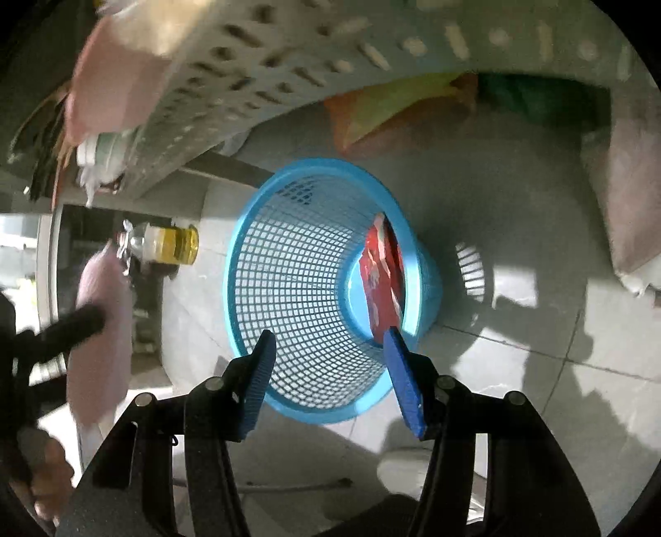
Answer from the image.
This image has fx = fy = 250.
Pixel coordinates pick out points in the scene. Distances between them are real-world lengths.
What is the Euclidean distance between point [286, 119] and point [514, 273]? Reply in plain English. Looks like 62.5 cm.
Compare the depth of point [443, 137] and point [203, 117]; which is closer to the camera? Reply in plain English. Point [203, 117] is the nearer one.
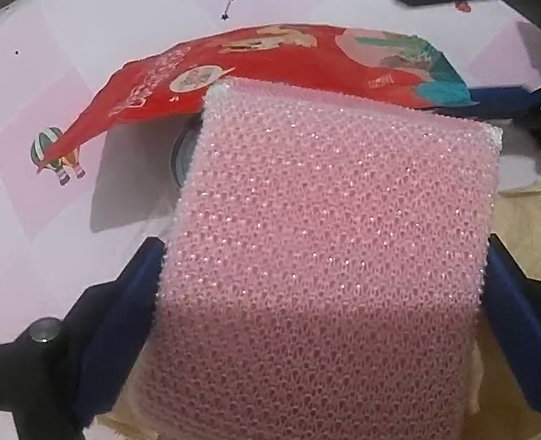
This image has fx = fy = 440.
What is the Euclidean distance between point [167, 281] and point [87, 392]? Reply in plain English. Looks like 3.9 cm.
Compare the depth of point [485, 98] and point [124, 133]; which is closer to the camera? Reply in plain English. Point [485, 98] is the nearer one.
